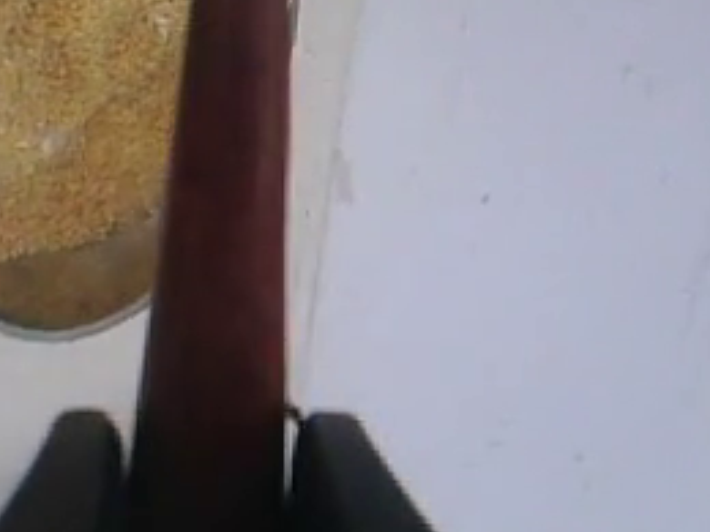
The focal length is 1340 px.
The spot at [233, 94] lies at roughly 10.8 centimeters from the camera.
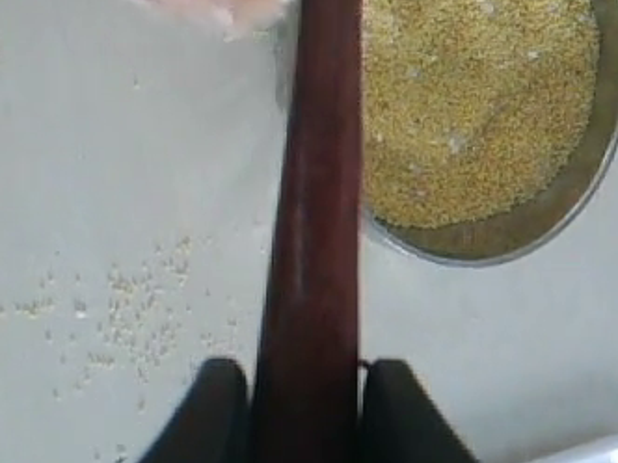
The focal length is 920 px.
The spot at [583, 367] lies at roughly 45.0 centimeters from the camera.
